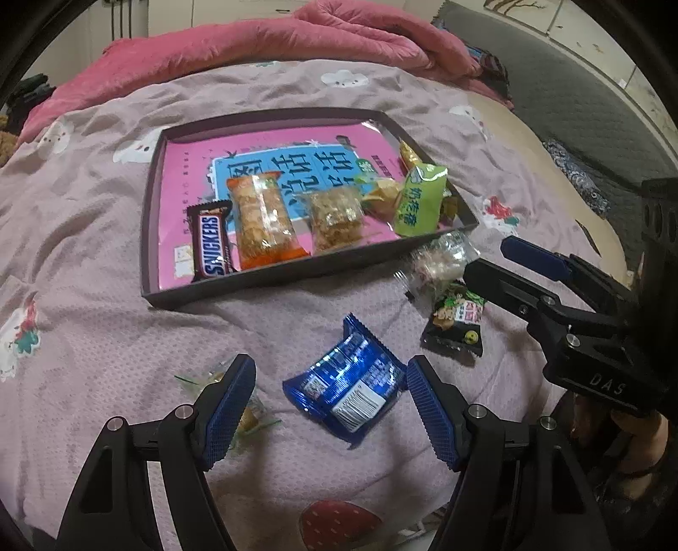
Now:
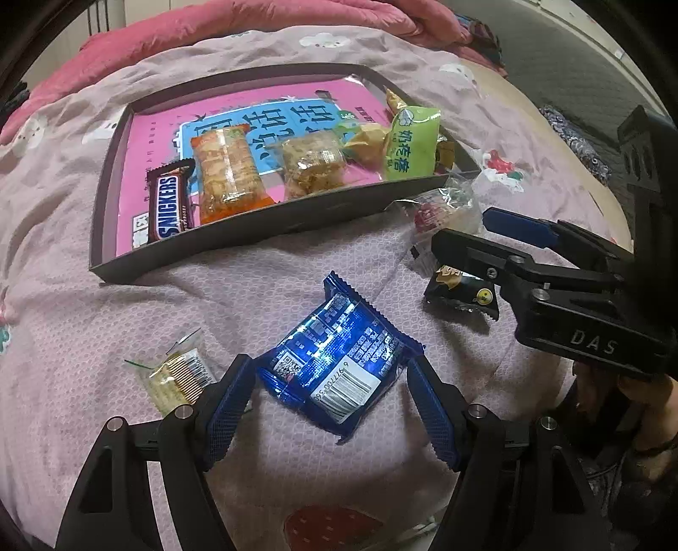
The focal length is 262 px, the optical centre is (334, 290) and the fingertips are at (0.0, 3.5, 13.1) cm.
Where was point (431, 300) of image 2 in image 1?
[427, 339]
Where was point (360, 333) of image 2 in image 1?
[371, 363]
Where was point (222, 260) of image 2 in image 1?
[260, 297]
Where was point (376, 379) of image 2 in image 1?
[382, 399]
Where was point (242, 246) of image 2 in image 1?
[276, 287]
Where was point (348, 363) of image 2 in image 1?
[362, 386]
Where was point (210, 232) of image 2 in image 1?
[252, 276]
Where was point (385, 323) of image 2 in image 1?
[390, 356]
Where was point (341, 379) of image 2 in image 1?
[355, 397]
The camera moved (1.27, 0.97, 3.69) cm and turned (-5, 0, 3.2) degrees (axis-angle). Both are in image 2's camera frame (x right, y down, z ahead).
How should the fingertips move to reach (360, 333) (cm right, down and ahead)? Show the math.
Same point in image 1: (371, 363)
Lens distortion: small
Without the rotation = (371, 363) rotated by (5, 0, -3.2) degrees = (374, 337)
Shift in x = 374 - 360 = 14 px
Pixels from centre = 374 - 334 = 40 px
Depth = (focal length * move right - pixels from centre * move ahead) / shift = (262 * 1.27 - 40 * 3.69) / 14 = (332.74 - 147.6) / 14 = 185.14 / 14 = 13.2 cm
Right of the camera = (x - centre x) * depth / focal length = (360 - 334) * 13.2 / 262 = 1.3 cm
Down from the camera = (y - centre y) * depth / focal length = (333 - 290) * 13.2 / 262 = 2.2 cm
Offset = (right, down, depth) - fingertips = (1.3, 2.2, 13.2) - (0.0, 3.5, 13.1) = (1.3, -1.3, 0.1) cm
Between the fingers? maybe
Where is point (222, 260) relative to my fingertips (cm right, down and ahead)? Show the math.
Same point in image 1: (260, 297)
Lens distortion: too large to triangulate
Depth ≈ 14.0 cm
Right of the camera ≈ -6.4 cm
Down from the camera ≈ -1.7 cm
Offset = (right, down, depth) - fingertips = (-6.4, -1.7, 14.0) - (0.0, 3.5, 13.1) = (-6.4, -5.2, 0.9) cm
Between the fingers? no
